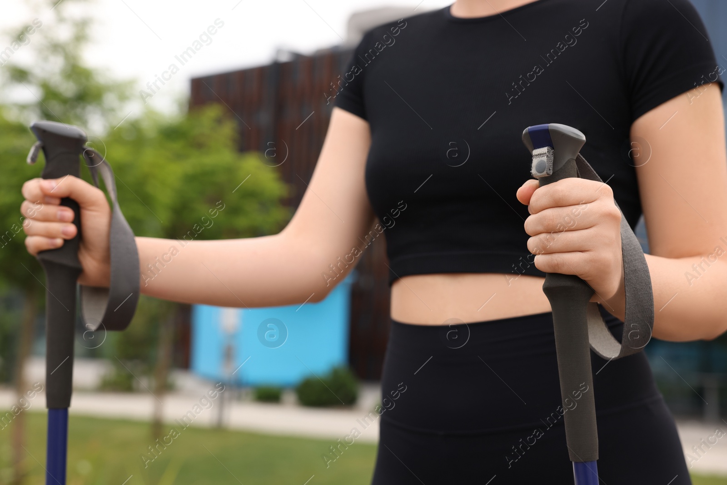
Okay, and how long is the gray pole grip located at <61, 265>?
Around 27.1 cm.
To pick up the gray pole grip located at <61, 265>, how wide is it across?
Around 4.0 cm.
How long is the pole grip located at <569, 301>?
Around 27.5 cm.
